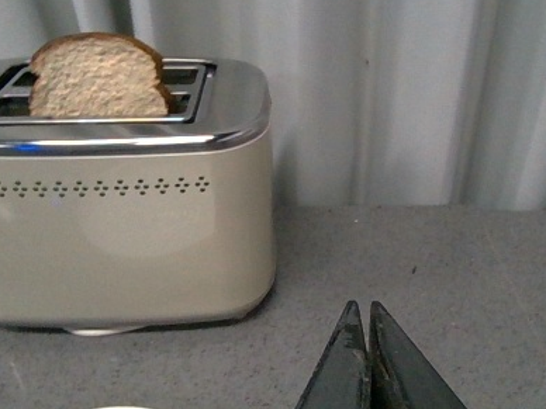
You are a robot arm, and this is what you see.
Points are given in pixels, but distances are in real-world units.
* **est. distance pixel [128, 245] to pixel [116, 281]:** 39 mm
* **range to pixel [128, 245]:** 412 mm
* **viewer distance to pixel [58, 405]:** 417 mm
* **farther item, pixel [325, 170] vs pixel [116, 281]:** pixel [325, 170]
